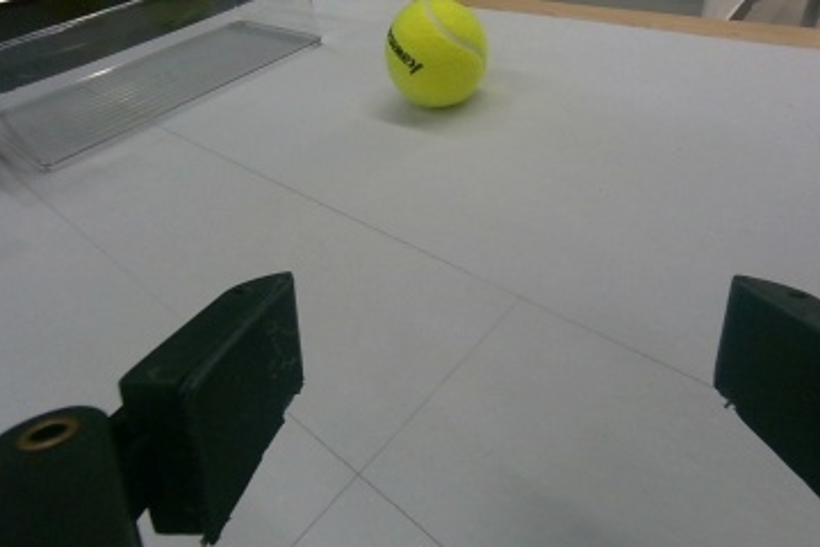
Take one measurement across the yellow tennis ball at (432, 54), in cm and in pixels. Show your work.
Real size ≈ 6.5 cm
Edge pixels: (386, 54), (488, 54)
Size in pixels = 488 - 386 = 102 px
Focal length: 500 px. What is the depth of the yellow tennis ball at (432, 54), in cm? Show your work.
Distance = focal length · real size / size in pixels = 500 · 6.5 / 102 = 31.9 cm
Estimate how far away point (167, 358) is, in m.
0.066
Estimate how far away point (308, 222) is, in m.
0.266
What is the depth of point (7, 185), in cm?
33.0
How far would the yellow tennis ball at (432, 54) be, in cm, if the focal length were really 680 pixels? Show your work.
Distance = focal length · real size / size in pixels = 680 · 6.5 / 102 = 43.3 cm
